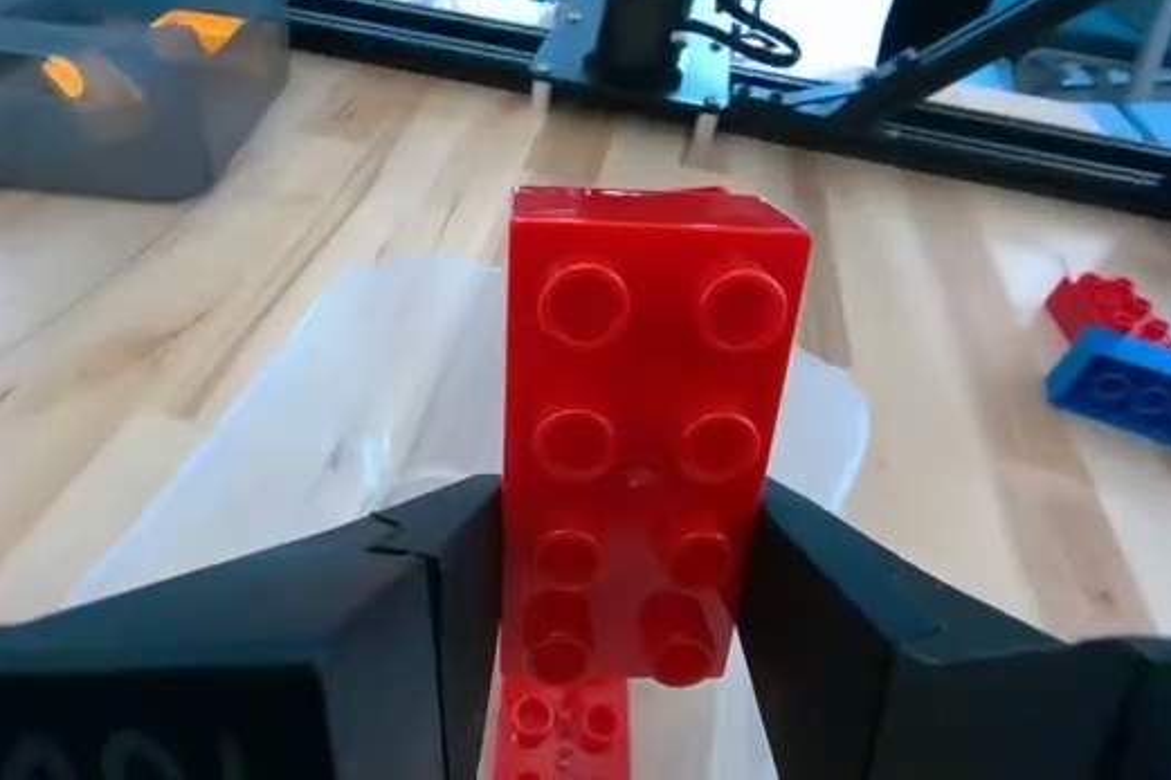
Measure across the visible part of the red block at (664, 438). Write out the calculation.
True span ≈ 3.2 cm
Endpoints: (507, 434), (770, 441)
Span in pixels = √((770 − 507)² + (441 − 434)²) = 263 px
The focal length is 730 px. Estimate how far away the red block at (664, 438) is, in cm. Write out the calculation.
Depth = focal length × true span / span in pixels = 730 × 3.2 / 263 = 8.9 cm
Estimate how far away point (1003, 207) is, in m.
0.45
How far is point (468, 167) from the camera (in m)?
0.41
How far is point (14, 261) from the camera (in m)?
0.31
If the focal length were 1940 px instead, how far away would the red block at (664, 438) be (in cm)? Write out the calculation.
Depth = focal length × true span / span in pixels = 1940 × 3.2 / 263 = 23.6 cm
